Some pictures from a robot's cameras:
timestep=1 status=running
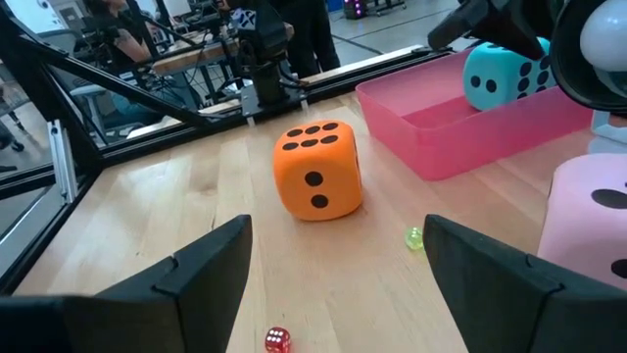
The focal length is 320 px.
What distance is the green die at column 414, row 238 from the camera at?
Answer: 0.273 m from the camera.
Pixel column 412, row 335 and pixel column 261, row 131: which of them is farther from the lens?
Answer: I think pixel column 261, row 131.
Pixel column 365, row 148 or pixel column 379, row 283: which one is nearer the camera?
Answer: Pixel column 379, row 283 is closer.
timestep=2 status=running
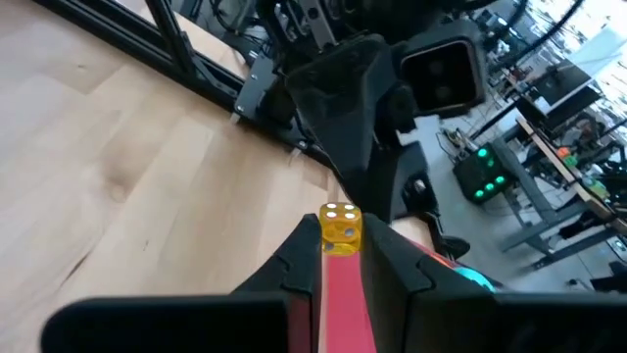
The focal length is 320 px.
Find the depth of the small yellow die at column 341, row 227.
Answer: Its depth is about 0.101 m.
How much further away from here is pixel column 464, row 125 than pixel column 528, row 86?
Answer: Roughly 0.912 m farther from the camera.
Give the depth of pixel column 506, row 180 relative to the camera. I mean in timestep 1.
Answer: 0.315 m or so.
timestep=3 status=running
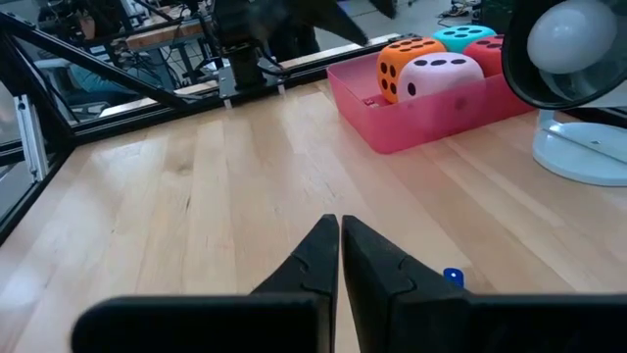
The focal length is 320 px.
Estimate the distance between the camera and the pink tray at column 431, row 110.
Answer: It's roughly 0.369 m from the lens.
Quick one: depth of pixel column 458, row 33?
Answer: Maybe 0.460 m.
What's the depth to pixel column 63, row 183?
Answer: The camera is 0.479 m from pixel column 63, row 183.
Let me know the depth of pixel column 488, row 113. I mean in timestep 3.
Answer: 0.390 m or so.
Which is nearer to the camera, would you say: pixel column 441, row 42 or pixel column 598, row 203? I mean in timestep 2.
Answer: That's pixel column 441, row 42.
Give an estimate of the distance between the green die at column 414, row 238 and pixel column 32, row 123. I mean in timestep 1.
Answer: It comes to 4.915 m.
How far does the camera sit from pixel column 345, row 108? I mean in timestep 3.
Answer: Close to 0.459 m.
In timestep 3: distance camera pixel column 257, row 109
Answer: It's roughly 0.577 m from the lens.
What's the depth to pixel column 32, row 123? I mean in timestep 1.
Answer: Depth: 3.751 m.
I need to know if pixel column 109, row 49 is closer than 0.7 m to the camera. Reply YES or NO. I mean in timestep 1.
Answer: NO
